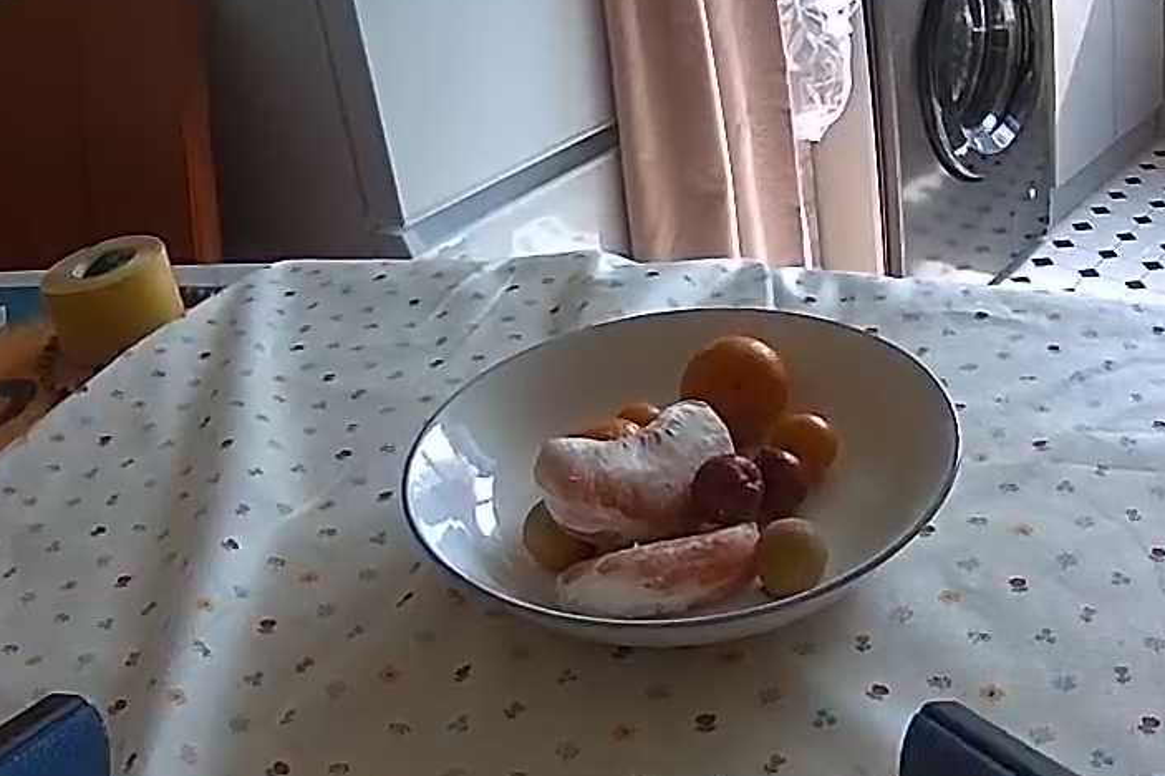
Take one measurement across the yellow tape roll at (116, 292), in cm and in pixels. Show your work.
True span ≈ 7.9 cm
Edges: (54, 328), (171, 269)
Span in pixels = √((171 − 54)² + (328 − 269)²) = 131 px
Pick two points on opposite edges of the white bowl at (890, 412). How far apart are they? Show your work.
True span ≈ 20.2 cm
Edges: (406, 509), (958, 447)
Span in pixels = √((958 − 406)² + (509 − 447)²) = 555 px
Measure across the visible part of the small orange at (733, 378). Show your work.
True span ≈ 4.1 cm
Edges: (699, 350), (779, 415)
Span in pixels = √((779 − 699)² + (415 − 350)²) = 103 px
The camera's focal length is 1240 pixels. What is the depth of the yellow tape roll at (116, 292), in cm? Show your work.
Depth = focal length × true span / span in pixels = 1240 × 7.9 / 131 = 74.8 cm
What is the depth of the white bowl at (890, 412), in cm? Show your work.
Depth = focal length × true span / span in pixels = 1240 × 20.2 / 555 = 45.1 cm
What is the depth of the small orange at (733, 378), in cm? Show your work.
Depth = focal length × true span / span in pixels = 1240 × 4.1 / 103 = 49.4 cm
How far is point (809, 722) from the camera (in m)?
0.37
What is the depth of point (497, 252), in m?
1.32
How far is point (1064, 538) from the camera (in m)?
0.42
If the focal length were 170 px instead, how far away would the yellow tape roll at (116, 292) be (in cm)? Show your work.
Depth = focal length × true span / span in pixels = 170 × 7.9 / 131 = 10.3 cm
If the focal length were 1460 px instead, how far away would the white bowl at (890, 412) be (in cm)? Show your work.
Depth = focal length × true span / span in pixels = 1460 × 20.2 / 555 = 53.1 cm
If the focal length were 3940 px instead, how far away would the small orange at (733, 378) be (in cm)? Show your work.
Depth = focal length × true span / span in pixels = 3940 × 4.1 / 103 = 156.8 cm
